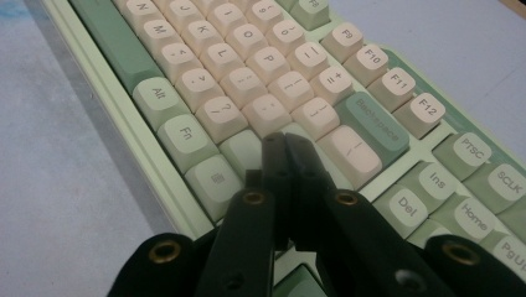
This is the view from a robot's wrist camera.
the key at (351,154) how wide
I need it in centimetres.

1.7

